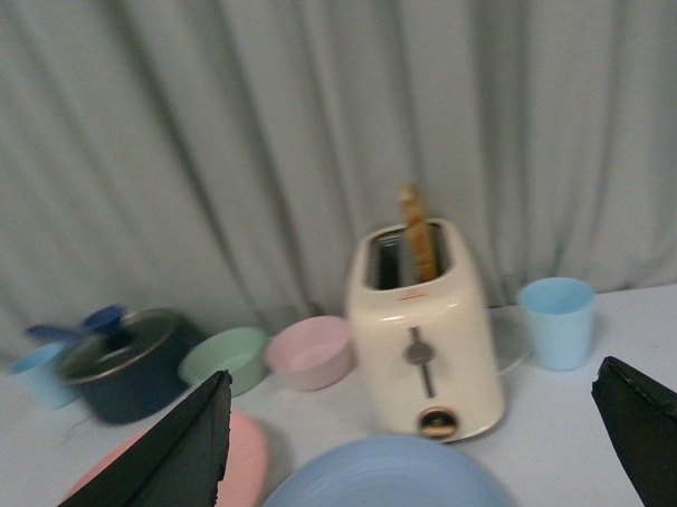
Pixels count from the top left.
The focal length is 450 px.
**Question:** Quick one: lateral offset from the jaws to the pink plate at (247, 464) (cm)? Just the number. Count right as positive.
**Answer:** -12.8

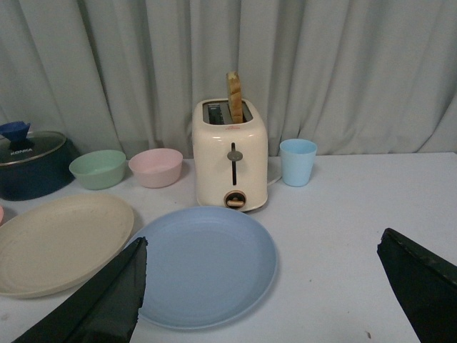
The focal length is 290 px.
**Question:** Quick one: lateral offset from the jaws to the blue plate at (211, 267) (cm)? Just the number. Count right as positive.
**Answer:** -3.4

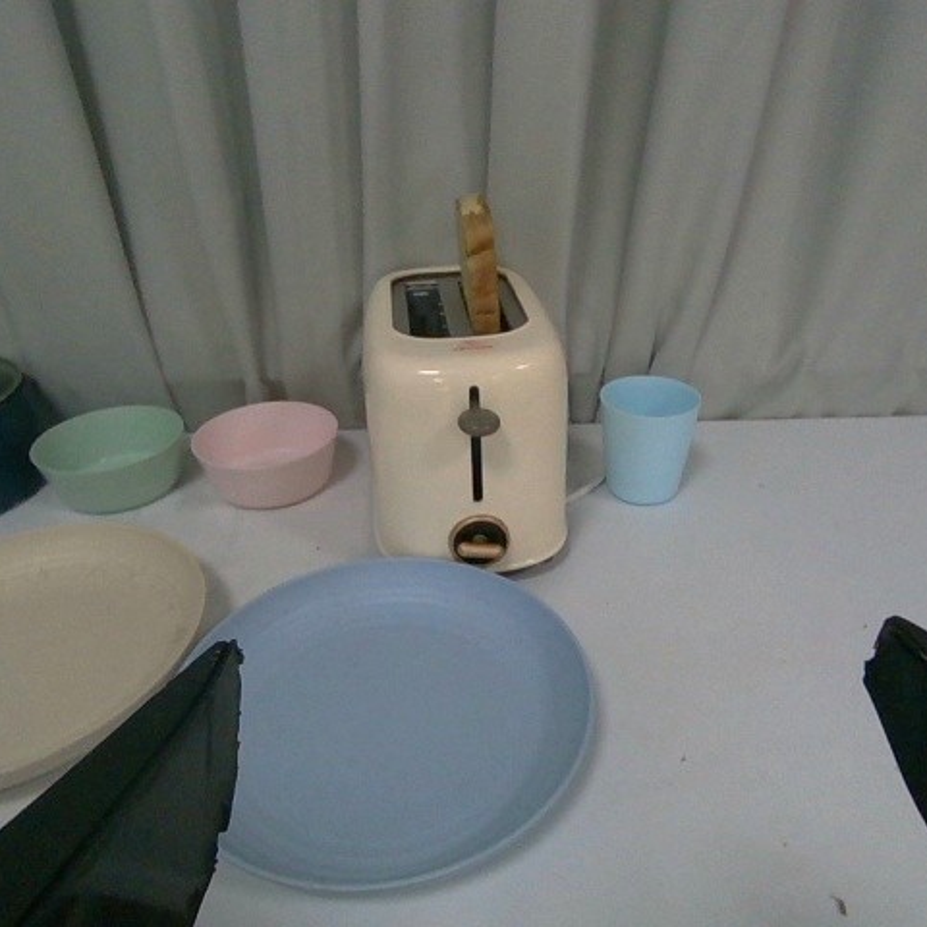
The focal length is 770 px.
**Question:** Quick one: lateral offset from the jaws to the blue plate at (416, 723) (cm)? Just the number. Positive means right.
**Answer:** -3.4

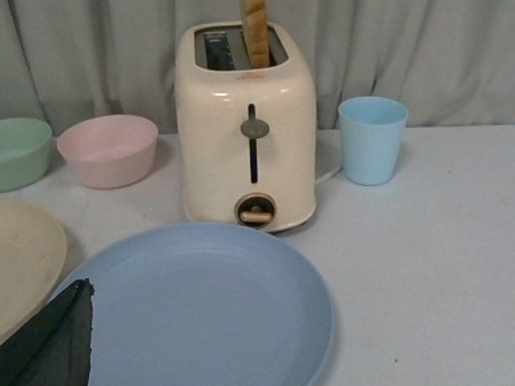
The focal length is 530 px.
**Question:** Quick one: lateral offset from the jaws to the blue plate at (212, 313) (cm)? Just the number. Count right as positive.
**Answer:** -3.6

